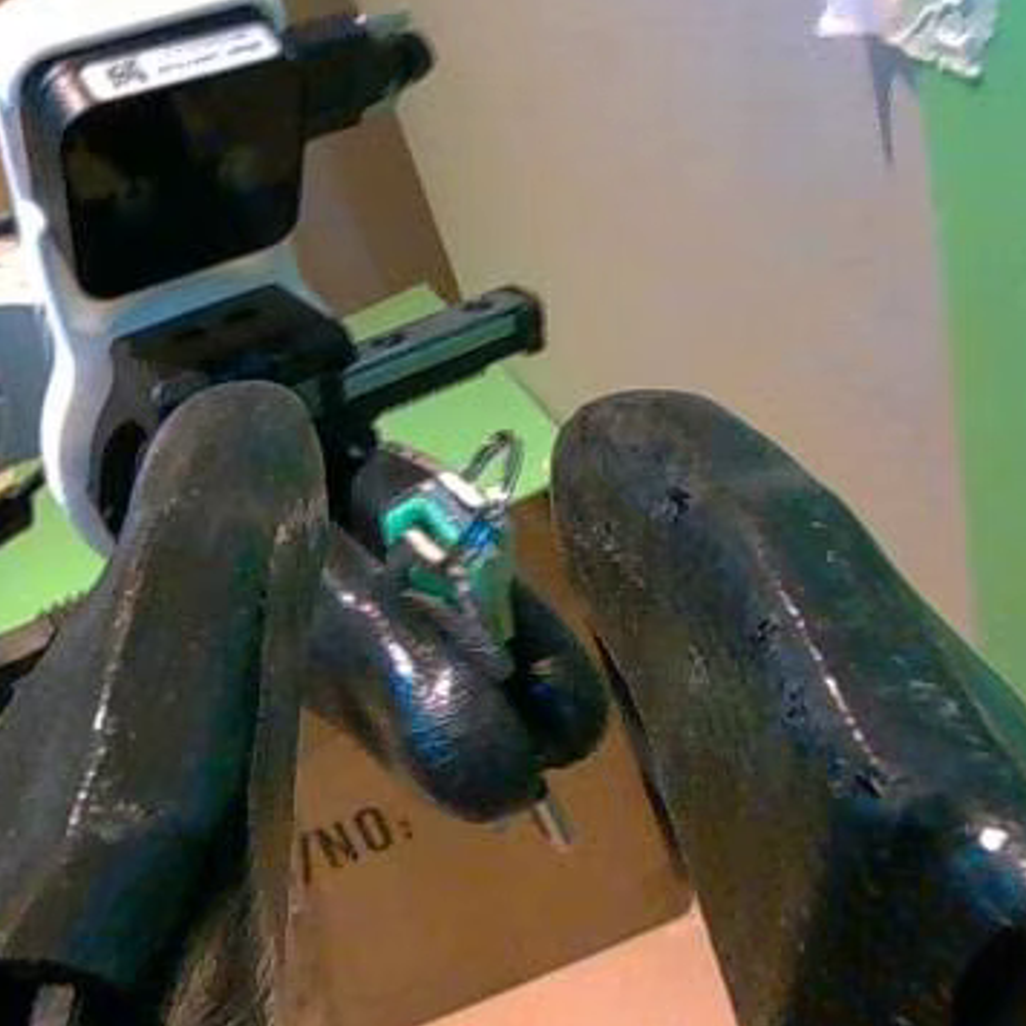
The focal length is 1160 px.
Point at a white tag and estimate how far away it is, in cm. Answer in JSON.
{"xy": [188, 59], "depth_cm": 17.5}
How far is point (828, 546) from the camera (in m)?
0.072
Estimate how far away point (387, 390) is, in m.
0.210
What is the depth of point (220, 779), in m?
0.060
